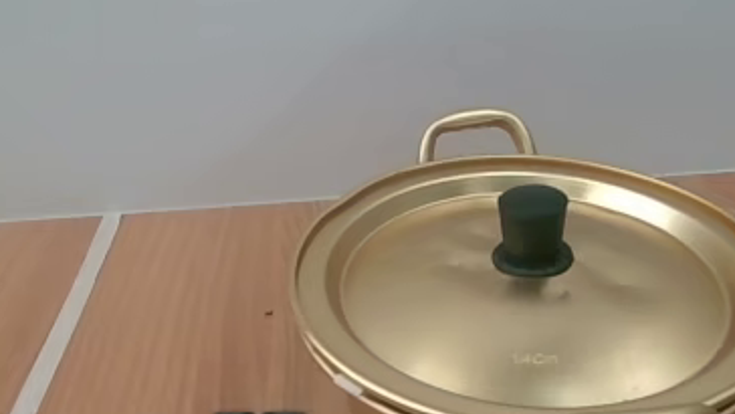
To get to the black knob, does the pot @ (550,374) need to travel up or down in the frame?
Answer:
Up
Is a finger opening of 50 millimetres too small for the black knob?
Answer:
No
